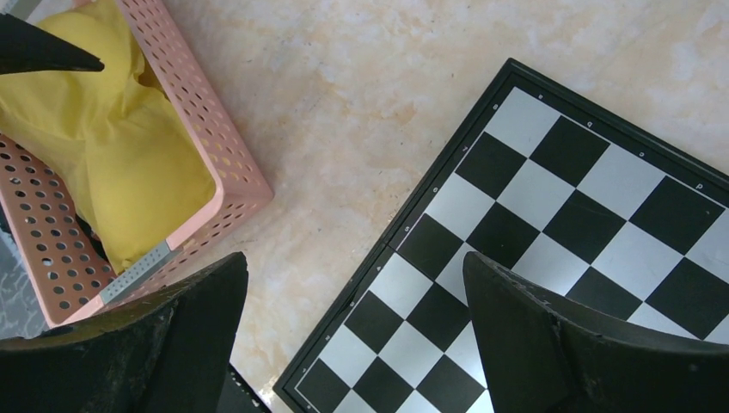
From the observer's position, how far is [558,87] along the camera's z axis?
0.246 m

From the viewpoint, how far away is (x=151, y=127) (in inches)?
13.14

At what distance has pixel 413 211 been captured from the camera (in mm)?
276

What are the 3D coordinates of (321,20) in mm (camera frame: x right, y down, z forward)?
(-38, -167, 328)

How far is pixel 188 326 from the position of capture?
0.319 ft

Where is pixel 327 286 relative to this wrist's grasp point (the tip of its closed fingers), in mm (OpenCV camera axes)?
(-28, 45, 170)

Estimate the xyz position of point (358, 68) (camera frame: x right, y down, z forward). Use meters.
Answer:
(-0.006, -0.120, 0.316)

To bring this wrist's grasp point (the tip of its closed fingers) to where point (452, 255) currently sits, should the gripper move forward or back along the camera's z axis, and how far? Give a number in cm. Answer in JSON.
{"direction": "forward", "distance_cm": 11.6}

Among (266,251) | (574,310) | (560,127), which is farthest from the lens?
(266,251)

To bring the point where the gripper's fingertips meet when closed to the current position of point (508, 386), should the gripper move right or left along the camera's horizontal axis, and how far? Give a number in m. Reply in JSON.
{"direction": "right", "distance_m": 0.045}

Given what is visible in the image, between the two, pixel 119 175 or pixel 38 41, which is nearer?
pixel 38 41

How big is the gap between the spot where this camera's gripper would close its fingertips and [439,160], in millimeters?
146

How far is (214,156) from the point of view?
0.274 meters

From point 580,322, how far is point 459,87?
0.787ft

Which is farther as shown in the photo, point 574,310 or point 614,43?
point 614,43

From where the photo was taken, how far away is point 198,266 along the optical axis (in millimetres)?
365

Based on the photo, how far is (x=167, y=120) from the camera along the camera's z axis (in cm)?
34.0

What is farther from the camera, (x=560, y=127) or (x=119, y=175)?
(x=119, y=175)

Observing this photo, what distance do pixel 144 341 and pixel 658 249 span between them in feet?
0.888

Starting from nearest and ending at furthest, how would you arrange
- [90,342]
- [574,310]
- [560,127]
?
[90,342], [574,310], [560,127]

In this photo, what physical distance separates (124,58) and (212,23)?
9.0cm

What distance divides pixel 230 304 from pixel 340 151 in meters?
0.209

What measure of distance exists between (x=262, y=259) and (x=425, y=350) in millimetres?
165

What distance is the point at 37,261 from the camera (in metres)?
0.323

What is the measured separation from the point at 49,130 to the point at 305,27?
268 mm

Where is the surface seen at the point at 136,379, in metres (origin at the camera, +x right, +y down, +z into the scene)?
(-0.047, 0.035, 0.075)

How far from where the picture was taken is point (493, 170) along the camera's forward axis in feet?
0.847
